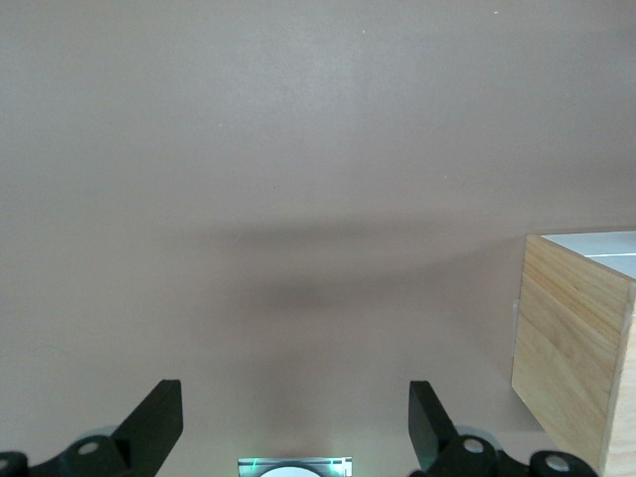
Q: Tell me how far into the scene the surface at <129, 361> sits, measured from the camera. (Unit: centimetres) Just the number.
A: 60.6
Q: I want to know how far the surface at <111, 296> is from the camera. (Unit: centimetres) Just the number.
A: 57.7
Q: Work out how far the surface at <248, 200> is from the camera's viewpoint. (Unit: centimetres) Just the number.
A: 54.0
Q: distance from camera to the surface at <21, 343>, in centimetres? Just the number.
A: 59.7
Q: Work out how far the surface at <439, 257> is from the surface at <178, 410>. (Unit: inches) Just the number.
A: 18.7
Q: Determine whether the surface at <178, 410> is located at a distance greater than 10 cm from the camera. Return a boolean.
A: true
